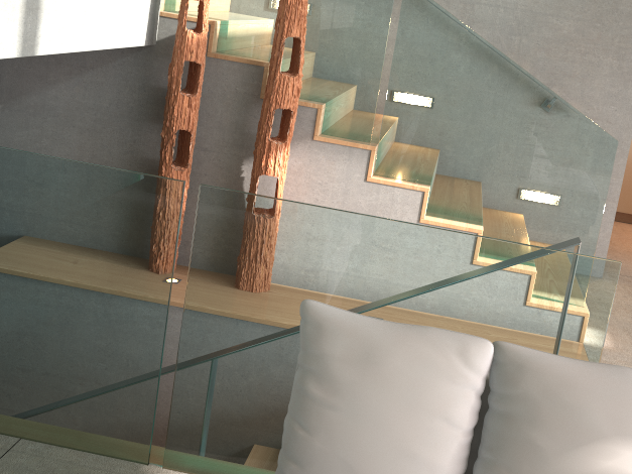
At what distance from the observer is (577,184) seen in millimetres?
4712

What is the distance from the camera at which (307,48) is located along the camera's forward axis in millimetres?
4790

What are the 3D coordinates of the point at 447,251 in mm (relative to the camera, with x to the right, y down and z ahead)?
(406, 45, 2755)

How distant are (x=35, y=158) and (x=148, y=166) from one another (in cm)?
211

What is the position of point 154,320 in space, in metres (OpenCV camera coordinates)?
(-0.52, 0.27, 2.98)

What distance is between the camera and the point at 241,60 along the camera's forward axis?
4.78 meters

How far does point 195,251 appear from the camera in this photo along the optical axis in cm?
290

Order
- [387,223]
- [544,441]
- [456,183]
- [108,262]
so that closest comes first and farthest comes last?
[544,441] < [387,223] < [108,262] < [456,183]

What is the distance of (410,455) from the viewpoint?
213 centimetres

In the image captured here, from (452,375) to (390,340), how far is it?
168mm

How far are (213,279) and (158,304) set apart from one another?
8.0 inches

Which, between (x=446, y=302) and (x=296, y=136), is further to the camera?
(x=296, y=136)

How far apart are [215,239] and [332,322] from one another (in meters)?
0.79

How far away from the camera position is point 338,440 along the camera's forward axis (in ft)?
7.06

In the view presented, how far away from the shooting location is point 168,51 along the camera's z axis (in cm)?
484

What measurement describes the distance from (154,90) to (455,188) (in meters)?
1.73

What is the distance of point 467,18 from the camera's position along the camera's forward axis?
19.3 ft

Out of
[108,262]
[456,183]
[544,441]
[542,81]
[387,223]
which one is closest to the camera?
[544,441]

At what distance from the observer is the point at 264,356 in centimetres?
295

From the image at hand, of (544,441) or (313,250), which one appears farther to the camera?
(313,250)

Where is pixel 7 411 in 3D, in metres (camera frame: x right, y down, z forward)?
(-1.03, 0.58, 3.16)

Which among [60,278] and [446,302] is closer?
[446,302]

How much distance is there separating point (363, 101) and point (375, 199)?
1.76 ft
